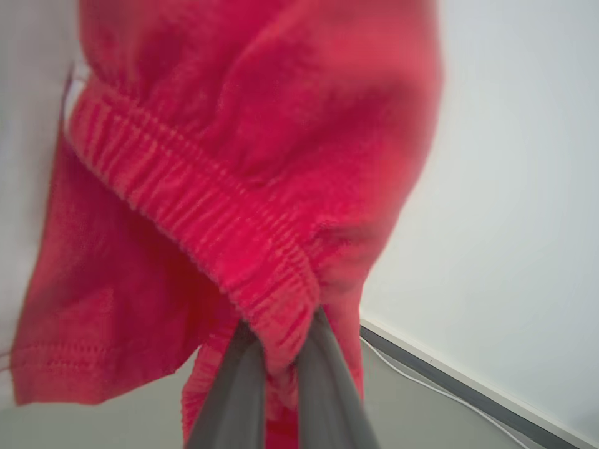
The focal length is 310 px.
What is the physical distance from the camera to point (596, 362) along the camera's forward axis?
50.9cm

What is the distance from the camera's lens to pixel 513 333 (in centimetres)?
58.4

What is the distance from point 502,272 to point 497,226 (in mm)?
87

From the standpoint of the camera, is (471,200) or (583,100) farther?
(471,200)

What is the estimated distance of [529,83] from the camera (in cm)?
47.8

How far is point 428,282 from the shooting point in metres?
0.67

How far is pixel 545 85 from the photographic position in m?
0.47

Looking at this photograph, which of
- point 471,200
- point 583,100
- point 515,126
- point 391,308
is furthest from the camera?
point 391,308

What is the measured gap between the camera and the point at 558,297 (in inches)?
20.59

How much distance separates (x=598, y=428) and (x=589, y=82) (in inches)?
23.05

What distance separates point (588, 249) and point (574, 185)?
10.1 centimetres

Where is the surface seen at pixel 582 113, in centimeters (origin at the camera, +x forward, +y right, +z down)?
(45.0, 39.3, -15.4)

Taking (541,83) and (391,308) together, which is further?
(391,308)

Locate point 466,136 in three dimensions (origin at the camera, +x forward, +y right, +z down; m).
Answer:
(0.549, 0.280, -0.148)

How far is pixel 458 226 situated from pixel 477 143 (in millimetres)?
150

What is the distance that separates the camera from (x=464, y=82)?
1.738ft

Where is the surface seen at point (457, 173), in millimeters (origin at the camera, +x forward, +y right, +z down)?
(574, 278, -90)

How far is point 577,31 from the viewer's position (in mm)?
429

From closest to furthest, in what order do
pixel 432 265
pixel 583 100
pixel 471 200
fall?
pixel 583 100
pixel 471 200
pixel 432 265

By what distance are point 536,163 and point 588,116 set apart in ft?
0.27

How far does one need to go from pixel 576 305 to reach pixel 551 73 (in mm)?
362

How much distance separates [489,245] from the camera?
22.47 inches

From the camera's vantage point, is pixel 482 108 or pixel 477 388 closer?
pixel 482 108
